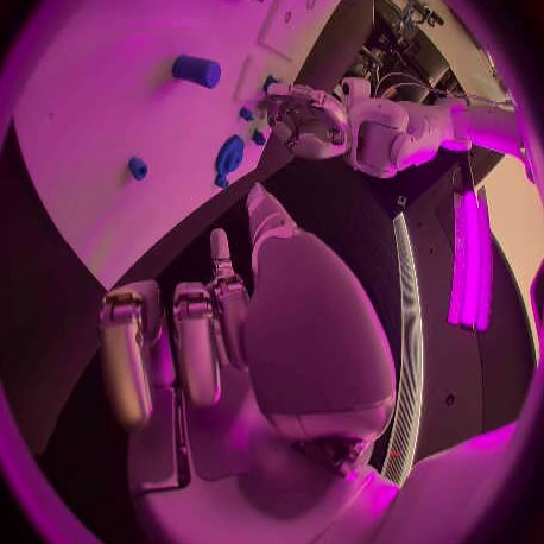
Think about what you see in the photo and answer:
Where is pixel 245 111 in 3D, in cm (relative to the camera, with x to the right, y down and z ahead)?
(-3.7, -18.8, 18.8)

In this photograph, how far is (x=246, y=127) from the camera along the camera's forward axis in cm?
23.1

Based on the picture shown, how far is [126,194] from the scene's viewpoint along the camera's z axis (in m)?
0.109

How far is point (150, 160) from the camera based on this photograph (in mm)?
112

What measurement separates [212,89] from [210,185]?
15.5 centimetres

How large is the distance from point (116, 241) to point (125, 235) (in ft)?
0.039

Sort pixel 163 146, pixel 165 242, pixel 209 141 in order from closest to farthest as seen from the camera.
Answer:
pixel 163 146 → pixel 209 141 → pixel 165 242

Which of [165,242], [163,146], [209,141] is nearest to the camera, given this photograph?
[163,146]

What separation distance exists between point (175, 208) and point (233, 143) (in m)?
0.120

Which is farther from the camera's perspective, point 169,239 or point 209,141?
point 169,239

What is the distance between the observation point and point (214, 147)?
198 mm

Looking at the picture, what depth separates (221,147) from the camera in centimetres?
21.1

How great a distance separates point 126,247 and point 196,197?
0.132 meters

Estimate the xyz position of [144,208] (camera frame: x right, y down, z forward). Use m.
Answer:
(-0.149, -0.059, 0.147)

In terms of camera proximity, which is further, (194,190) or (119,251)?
(194,190)

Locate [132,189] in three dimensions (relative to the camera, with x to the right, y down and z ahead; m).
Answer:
(-0.136, -0.065, 0.113)

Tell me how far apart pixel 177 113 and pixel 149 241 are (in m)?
0.154

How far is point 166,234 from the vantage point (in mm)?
233

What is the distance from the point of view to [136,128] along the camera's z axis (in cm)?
7.5

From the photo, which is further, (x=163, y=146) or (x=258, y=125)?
(x=258, y=125)

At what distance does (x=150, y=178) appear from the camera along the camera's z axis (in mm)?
128

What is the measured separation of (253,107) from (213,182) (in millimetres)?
125

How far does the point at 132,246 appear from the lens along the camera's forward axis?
16.2 cm
